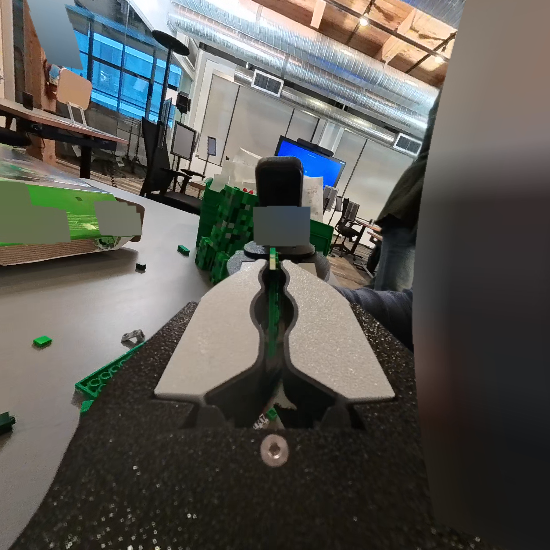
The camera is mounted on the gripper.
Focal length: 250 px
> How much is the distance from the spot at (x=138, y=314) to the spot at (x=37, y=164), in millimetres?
316 millimetres
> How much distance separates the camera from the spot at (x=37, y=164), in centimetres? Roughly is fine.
37 centimetres
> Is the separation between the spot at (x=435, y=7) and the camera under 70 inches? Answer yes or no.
no
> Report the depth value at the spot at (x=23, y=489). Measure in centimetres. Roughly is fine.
11 centimetres
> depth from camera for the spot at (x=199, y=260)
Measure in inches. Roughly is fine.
17 inches
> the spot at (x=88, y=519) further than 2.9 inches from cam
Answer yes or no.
no
